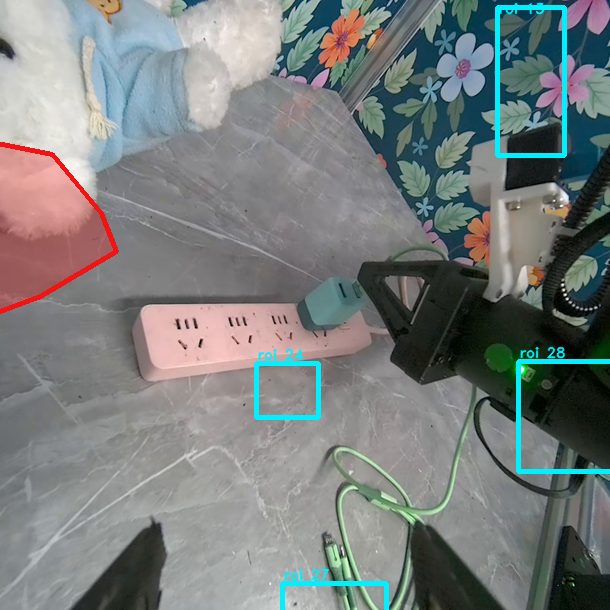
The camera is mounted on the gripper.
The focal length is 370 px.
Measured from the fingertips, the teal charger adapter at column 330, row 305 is 22.3 cm away.
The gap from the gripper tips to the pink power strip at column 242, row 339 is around 19.7 cm.
